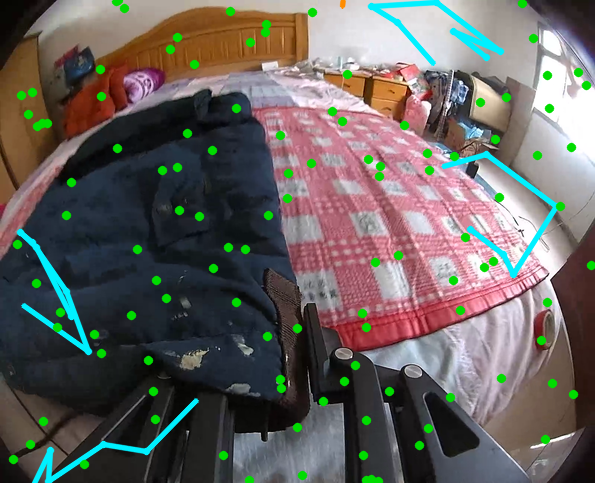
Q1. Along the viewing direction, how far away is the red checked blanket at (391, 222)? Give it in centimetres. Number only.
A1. 26.8

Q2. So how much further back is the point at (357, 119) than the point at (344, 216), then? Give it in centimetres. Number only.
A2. 32.1

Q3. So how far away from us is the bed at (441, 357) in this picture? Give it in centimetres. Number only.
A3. 15.8

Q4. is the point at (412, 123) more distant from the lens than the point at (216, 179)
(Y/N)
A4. Y

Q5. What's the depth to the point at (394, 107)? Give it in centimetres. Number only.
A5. 169.8

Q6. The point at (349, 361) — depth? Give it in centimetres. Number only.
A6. 7.1

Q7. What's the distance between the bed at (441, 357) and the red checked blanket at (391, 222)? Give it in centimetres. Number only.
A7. 17.3

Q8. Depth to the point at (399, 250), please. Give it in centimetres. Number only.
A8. 23.9

